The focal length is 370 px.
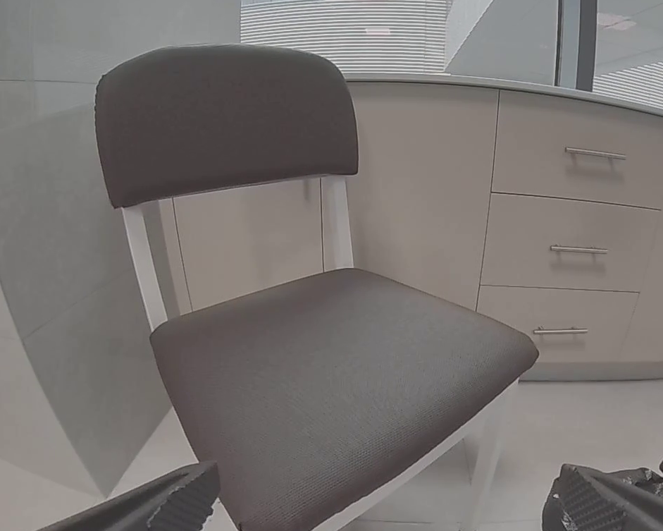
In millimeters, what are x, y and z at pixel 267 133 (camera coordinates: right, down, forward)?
(-94, -189, 514)

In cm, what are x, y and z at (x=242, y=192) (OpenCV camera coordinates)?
(-21.0, -16.9, 84.7)

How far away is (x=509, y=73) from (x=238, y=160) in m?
1.075

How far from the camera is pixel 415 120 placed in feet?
2.383

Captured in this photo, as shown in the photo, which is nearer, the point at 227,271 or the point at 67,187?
the point at 67,187

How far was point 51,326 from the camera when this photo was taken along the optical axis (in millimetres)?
565

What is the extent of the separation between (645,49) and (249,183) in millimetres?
1395

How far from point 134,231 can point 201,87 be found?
0.208m

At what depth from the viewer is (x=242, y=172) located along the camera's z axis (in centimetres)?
50.7

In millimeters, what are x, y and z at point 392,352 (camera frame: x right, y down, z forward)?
(64, 92, 375)

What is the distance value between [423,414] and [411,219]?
1.882ft

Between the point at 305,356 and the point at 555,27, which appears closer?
the point at 305,356

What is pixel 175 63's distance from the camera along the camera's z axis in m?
0.427

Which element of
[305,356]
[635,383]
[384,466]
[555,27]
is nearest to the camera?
[384,466]

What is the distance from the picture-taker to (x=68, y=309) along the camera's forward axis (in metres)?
0.608

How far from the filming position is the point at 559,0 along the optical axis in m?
0.956

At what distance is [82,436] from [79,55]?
0.718m

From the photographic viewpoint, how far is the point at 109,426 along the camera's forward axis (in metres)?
0.691

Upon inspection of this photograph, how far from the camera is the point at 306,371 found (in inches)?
13.85

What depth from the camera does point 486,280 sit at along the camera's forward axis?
0.817 meters

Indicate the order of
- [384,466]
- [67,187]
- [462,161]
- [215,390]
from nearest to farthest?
[384,466] → [215,390] → [67,187] → [462,161]

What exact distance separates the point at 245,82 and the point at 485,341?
462 mm

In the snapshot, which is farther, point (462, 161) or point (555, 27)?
point (555, 27)
